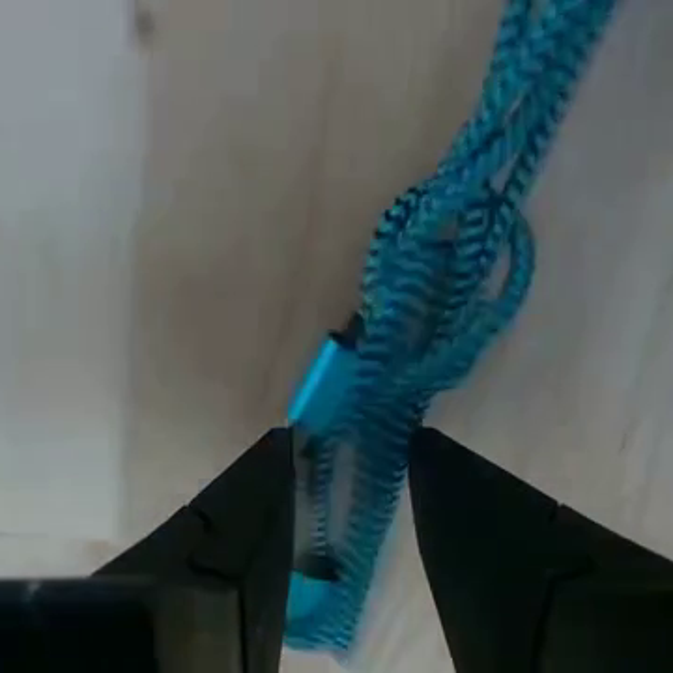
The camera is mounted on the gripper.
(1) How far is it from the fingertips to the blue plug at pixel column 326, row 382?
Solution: Approx. 0.5in.
